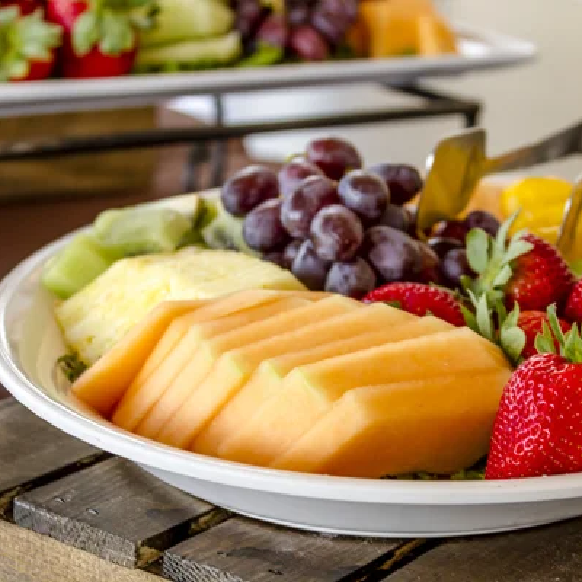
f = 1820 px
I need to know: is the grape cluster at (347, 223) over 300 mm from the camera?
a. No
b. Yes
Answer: b
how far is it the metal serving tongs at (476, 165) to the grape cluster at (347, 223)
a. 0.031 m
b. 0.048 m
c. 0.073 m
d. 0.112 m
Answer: d
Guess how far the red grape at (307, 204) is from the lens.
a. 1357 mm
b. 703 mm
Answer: b
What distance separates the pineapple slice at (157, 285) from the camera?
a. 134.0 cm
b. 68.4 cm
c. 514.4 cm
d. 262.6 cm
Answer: b
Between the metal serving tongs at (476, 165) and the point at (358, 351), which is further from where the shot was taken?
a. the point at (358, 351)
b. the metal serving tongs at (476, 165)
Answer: b
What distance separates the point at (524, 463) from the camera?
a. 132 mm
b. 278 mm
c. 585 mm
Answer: c
